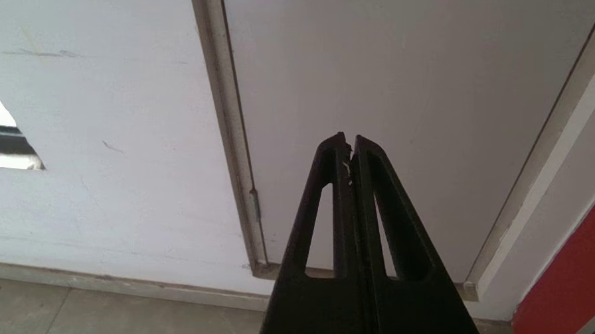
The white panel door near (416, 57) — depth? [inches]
24.6

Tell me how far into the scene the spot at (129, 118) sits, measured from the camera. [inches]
29.9

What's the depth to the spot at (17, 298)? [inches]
51.1

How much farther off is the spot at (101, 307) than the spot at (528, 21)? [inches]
27.8

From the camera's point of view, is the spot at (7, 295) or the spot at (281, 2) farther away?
spot at (7, 295)

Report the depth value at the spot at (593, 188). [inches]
28.1

